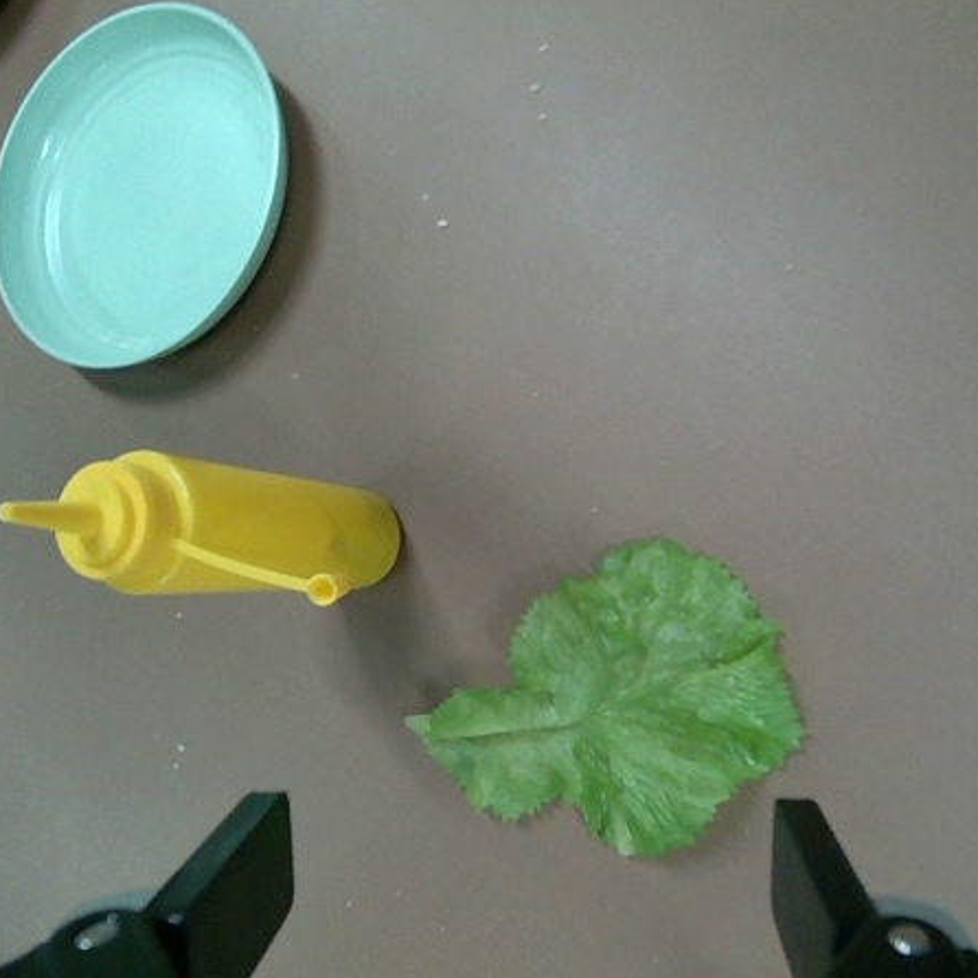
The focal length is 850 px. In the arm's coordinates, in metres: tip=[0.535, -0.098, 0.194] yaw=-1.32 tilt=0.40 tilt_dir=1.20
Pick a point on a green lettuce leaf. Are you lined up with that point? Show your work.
Green lettuce leaf: pixel (650, 702)
Spot straight below the gripper: (713, 707)
Offset right in the image ≈ -0.025 m
Offset up in the image ≈ 0.001 m
Image right, in the arm's axes = (cos(yaw), sin(yaw)) = (cos(-1.32), sin(-1.32)) = (0.248, -0.969)
Image up, in the arm's axes = (-sin(yaw), cos(yaw)) = (0.969, 0.248)
Move = offset right × image right + offset up × image up = -0.025 × (0.248, -0.969) + 0.001 × (0.969, 0.248) = (-0.005, 0.024) m
Target = tip + move = (0.535, -0.098) + (-0.005, 0.024) = (0.530, -0.074) m
Length of the move = √((-0.005)² + 0.024²) = 0.025 m
Lined up (within 0.02 m)? 0.025 ≥ 0.02, so no
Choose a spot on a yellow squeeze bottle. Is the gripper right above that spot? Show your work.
Yellow squeeze bottle: pixel (148, 522)
Spot straight below the gripper: (713, 707)
Offset right in the image ≈ -0.151 m
Offset up in the image ≈ 0.068 m
Image right, in the arm's axes = (cos(yaw), sin(yaw)) = (cos(-1.32), sin(-1.32)) = (0.248, -0.969)
Image up, in the arm's axes = (-sin(yaw), cos(yaw)) = (0.969, 0.248)
Move = offset right × image right + offset up × image up = -0.151 × (0.248, -0.969) + 0.068 × (0.969, 0.248) = (0.028, 0.163) m
Target = tip + move = (0.535, -0.098) + (0.028, 0.163) = (0.563, 0.065) m
Length of the move = √(0.028² + 0.163²) = 0.165 m
Lined up (within 0.02 m)? 0.165 ≥ 0.02, so no
